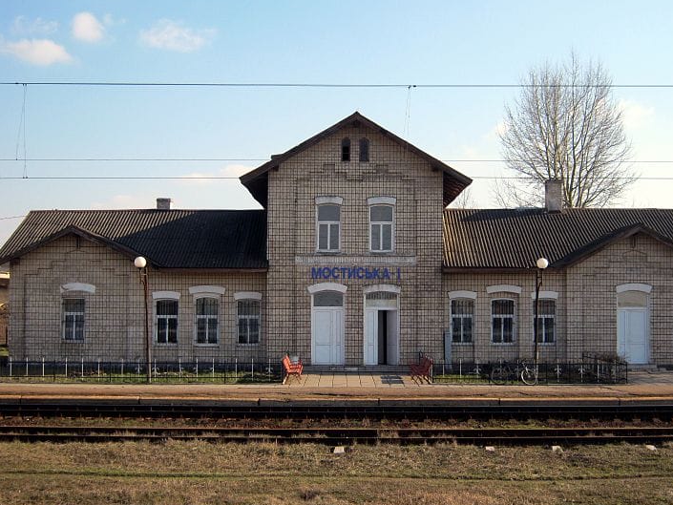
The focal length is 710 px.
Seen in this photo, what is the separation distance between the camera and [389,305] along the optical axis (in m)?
24.6

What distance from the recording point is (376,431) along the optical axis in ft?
47.9

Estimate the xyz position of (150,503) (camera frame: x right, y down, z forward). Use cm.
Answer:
(-266, 359, 1009)

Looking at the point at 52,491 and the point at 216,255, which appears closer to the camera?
the point at 52,491

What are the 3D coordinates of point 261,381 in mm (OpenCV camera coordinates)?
(-2289, 3916, 21413)

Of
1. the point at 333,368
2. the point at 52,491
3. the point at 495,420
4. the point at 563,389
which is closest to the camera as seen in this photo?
the point at 52,491

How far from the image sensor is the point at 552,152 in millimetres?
40732

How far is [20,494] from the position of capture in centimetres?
1061

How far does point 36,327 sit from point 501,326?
16574mm

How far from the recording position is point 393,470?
12183mm

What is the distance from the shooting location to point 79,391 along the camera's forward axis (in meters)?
19.4

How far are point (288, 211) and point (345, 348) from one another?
5.17m

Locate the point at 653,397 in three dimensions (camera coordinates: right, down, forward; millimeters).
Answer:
(8237, 3771, 18113)

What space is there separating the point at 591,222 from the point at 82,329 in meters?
19.6

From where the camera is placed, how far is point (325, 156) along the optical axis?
2488cm

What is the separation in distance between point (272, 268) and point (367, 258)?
3.31 meters

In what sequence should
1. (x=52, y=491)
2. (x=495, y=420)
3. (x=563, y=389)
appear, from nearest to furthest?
(x=52, y=491)
(x=495, y=420)
(x=563, y=389)

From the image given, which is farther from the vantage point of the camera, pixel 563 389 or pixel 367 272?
pixel 367 272

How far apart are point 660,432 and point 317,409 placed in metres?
7.66

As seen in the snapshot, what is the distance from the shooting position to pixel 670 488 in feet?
35.9

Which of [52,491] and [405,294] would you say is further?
[405,294]

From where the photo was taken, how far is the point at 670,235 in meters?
26.7

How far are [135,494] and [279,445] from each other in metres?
4.01
